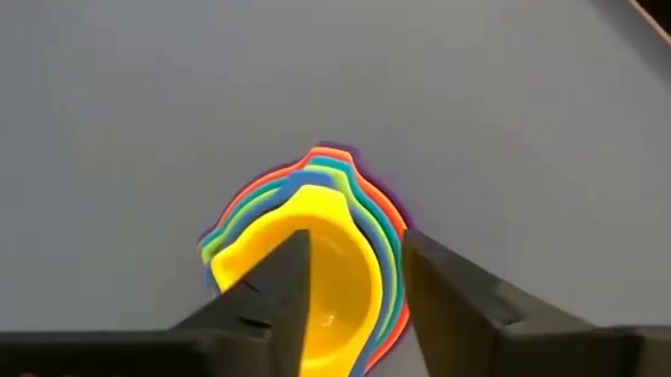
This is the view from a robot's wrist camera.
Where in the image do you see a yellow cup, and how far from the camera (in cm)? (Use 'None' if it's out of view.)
(330, 272), 15 cm
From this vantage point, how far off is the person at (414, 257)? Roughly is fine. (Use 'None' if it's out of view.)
None
